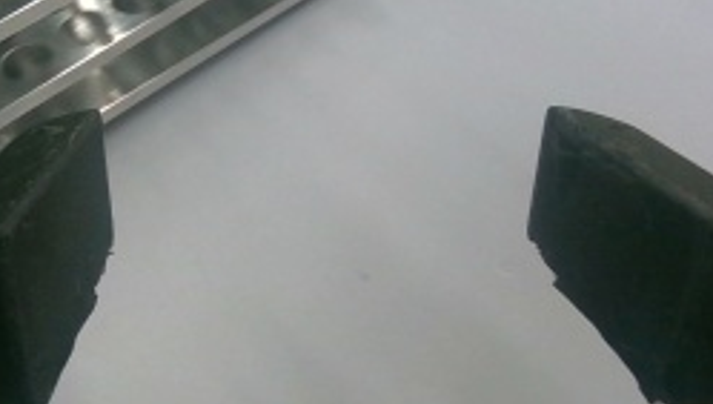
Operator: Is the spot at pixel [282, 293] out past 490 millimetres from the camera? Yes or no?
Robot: No
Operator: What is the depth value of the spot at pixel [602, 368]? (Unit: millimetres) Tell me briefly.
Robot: From the lens, the spot at pixel [602, 368] is about 196 millimetres away.
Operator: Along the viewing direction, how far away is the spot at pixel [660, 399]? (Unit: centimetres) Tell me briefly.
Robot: Looking through the camera, the spot at pixel [660, 399] is about 8.6 centimetres away.
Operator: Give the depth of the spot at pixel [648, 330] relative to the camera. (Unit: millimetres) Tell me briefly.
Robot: Looking through the camera, the spot at pixel [648, 330] is about 86 millimetres away.
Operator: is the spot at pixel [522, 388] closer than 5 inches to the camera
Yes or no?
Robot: No
